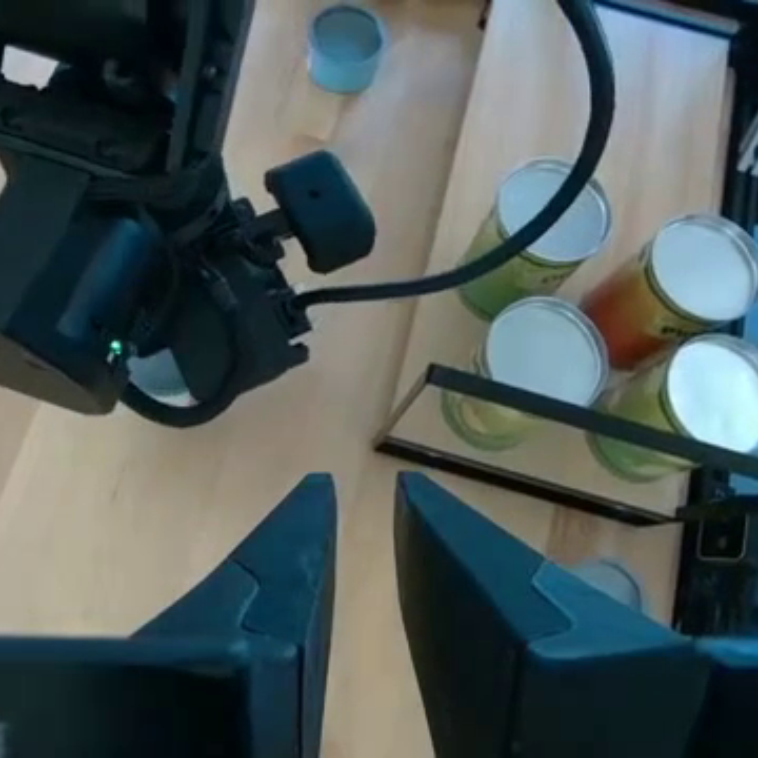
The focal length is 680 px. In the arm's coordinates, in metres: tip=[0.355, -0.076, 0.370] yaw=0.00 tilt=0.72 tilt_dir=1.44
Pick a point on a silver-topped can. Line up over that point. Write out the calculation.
Silver-topped can: pixel (540, 350)
Where the gripper would land: (250, 613)
Gap right in the image ≈ 0.148 m
Gap up in the image ≈ 0.131 m
Image right, in the arm's axes = (cos(yaw), sin(yaw)) = (cos(0.00), sin(0.00)) = (1.000, 0.000)
Image up, in the arm's axes = (-sin(yaw), cos(yaw)) = (0.000, 1.000)
Move = gap right × image right + gap up × image up = 0.148 × (1.000, 0.000) + 0.131 × (0.000, 1.000) = (0.148, 0.131) m
New position = tip + move = (0.355, -0.076) + (0.148, 0.131) = (0.503, 0.055) m
Distance to move = √(0.148² + 0.131²) = 0.198 m
Lined up to begin with (within 0.02 m)? 0.198 ≥ 0.02, so no
